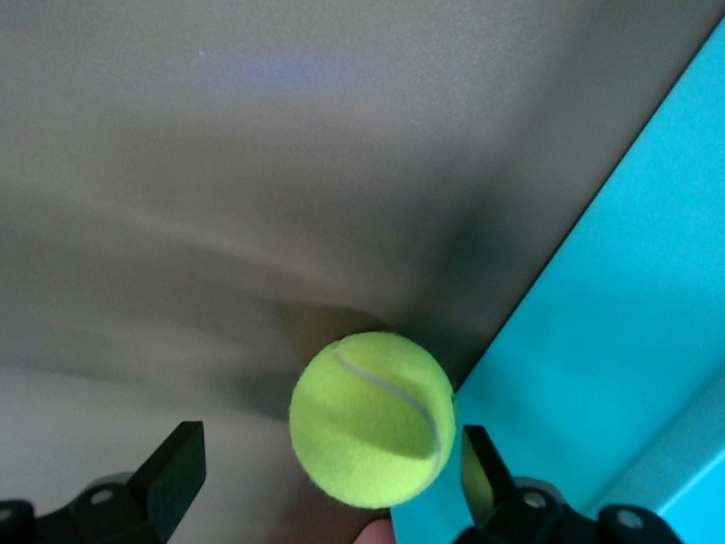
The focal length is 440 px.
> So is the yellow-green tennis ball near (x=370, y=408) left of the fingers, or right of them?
Right
